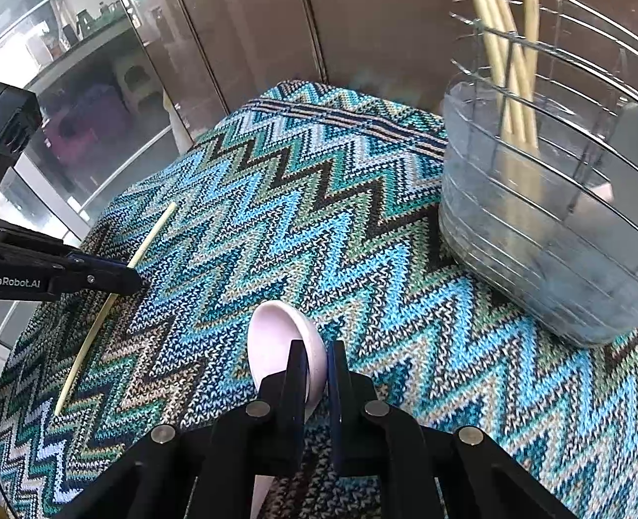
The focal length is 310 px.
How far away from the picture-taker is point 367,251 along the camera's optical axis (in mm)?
179

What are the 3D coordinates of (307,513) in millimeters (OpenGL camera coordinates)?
(-5, -119, -107)

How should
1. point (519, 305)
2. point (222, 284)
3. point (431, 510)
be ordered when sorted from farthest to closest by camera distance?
point (222, 284), point (519, 305), point (431, 510)

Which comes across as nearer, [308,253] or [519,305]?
[519,305]

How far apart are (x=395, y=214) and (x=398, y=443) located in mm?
151

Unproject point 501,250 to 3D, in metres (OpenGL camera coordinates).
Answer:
(0.086, 0.005, -0.126)

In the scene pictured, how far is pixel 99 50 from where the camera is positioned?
56.4cm

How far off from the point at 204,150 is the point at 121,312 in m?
0.18

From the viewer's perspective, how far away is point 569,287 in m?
0.10

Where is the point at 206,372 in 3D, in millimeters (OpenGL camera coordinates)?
(-64, -63, -156)

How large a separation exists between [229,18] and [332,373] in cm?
45.1

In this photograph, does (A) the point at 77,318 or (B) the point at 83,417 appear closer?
(B) the point at 83,417

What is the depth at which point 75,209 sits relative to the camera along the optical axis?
0.73 metres

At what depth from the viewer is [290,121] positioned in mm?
276

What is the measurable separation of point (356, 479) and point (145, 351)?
0.488 ft

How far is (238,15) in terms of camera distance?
0.30 meters

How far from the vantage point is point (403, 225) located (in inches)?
7.29

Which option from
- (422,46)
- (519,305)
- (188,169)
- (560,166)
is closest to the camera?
(560,166)

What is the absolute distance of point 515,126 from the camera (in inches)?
3.46

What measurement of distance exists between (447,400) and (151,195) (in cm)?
28.1

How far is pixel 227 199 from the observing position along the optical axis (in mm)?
229

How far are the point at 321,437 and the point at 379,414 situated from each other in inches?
2.76

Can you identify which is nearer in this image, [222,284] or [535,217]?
[535,217]
